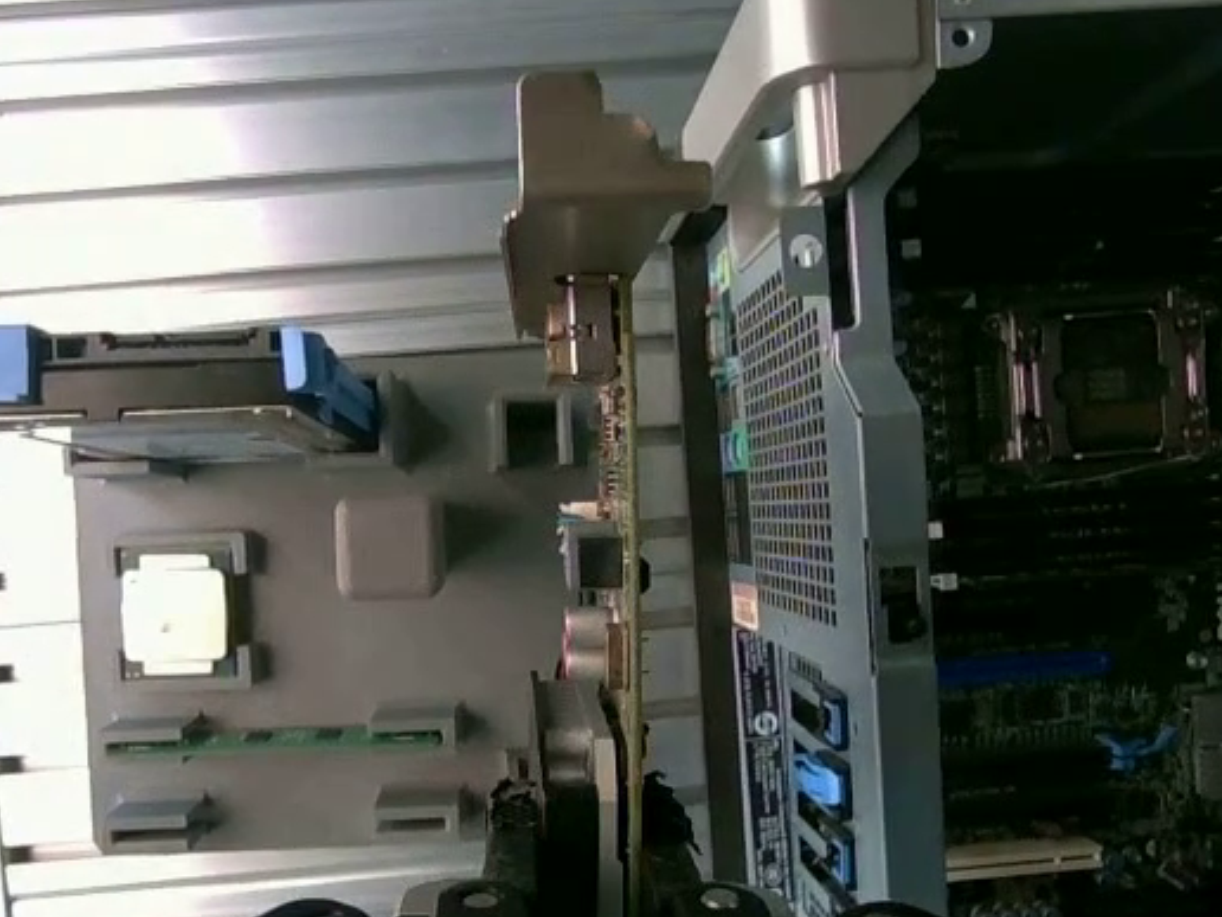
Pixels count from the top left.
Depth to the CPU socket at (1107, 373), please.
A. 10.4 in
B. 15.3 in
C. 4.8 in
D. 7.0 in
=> B. 15.3 in
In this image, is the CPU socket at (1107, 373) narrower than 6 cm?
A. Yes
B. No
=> B. No
